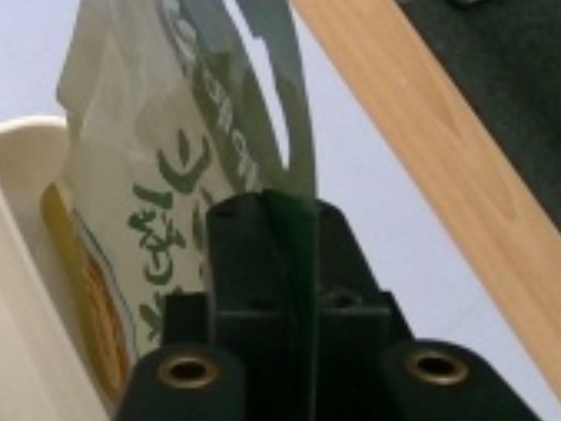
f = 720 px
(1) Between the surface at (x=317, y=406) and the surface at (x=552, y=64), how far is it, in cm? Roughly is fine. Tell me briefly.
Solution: The real-world distance between the surface at (x=552, y=64) and the surface at (x=317, y=406) is approximately 150cm.
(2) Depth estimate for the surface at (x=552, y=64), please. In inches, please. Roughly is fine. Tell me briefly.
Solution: From the lens, the surface at (x=552, y=64) is about 57in away.
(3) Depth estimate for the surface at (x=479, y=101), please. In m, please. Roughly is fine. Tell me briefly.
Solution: The distance from the camera to the surface at (x=479, y=101) is 1.35m.
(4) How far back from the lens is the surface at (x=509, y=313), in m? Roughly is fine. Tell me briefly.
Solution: Along the camera's viewing axis, the surface at (x=509, y=313) is 0.35m out.
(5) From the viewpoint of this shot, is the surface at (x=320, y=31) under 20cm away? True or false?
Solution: False
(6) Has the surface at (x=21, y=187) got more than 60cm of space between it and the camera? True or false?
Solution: False
